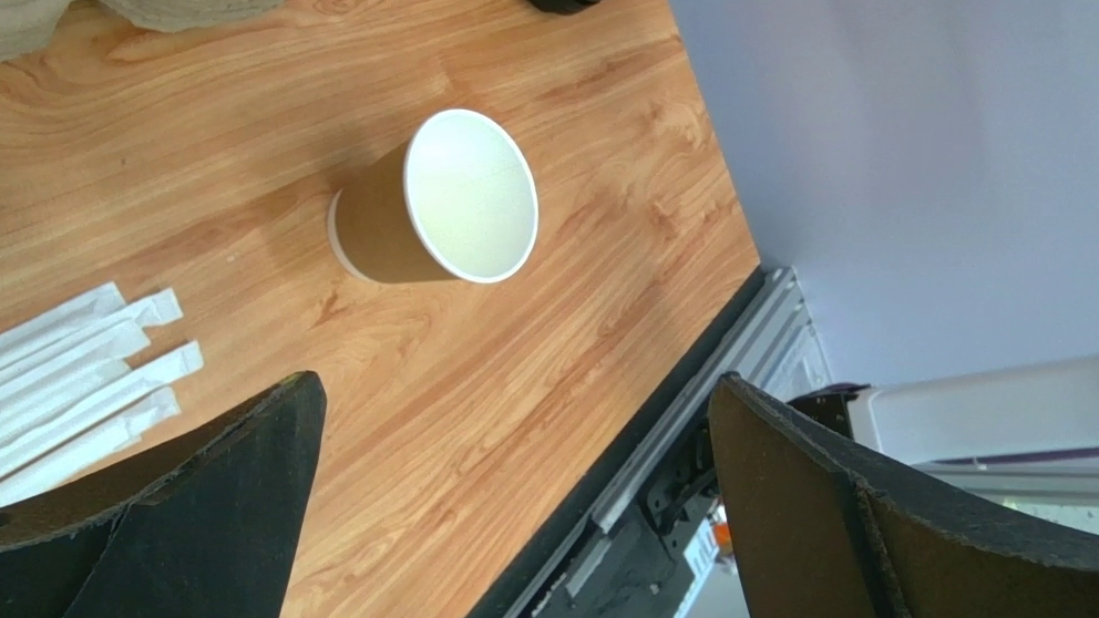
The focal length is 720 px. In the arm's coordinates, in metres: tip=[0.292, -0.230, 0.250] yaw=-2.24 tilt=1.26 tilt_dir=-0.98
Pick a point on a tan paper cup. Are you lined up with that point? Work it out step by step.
Tan paper cup: at (393, 238)
Spot straight below the gripper: (135, 441)
Offset right in the image ≈ 0.083 m
Offset up in the image ≈ 0.099 m
Image right, in the arm's axes = (cos(yaw), sin(yaw)) = (cos(-2.24), sin(-2.24)) = (-0.620, -0.784)
Image up, in the arm's axes = (-sin(yaw), cos(yaw)) = (0.784, -0.620)
Move = offset right × image right + offset up × image up = 0.083 × (-0.620, -0.784) + 0.099 × (0.784, -0.620) = (0.026, -0.126) m
Target = tip + move = (0.292, -0.230) + (0.026, -0.126) = (0.318, -0.356) m
Distance to move = √(0.026² + (-0.126)²) = 0.129 m
Lined up (within 0.02 m)? 0.129 ≥ 0.02, so no
